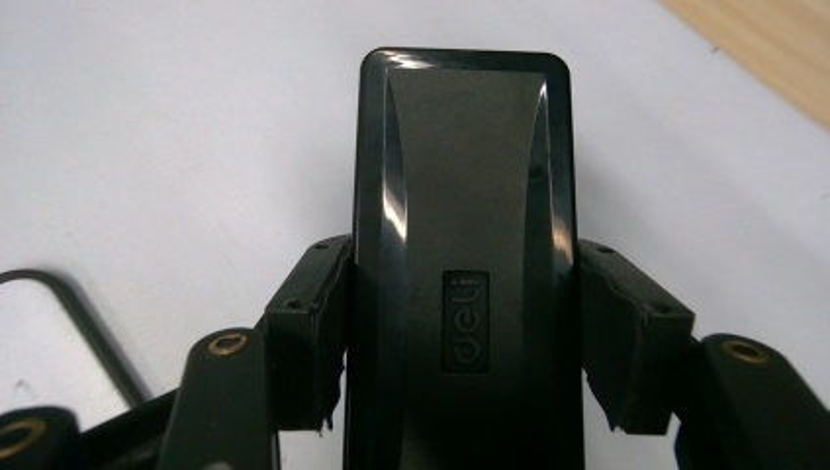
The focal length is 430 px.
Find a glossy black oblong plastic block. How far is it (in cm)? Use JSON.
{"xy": [464, 378], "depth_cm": 7.3}
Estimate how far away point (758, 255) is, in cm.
14.6
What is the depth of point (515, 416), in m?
0.07
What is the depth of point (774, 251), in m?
0.15
